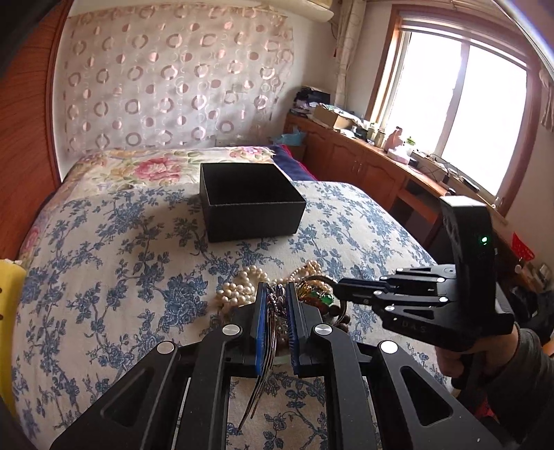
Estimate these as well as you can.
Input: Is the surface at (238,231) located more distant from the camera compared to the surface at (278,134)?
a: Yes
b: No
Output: b
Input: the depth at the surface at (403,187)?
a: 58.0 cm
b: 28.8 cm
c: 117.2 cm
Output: c
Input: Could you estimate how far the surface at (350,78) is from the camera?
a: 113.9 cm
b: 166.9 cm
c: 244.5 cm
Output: b
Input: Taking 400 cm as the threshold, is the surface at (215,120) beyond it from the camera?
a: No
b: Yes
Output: a
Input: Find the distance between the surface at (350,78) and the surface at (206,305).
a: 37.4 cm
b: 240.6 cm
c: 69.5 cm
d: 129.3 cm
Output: b
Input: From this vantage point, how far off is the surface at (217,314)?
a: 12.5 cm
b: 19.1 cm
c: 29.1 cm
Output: b
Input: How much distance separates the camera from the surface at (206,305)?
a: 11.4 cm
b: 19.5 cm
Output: b
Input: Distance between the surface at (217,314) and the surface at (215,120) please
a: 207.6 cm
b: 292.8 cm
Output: a
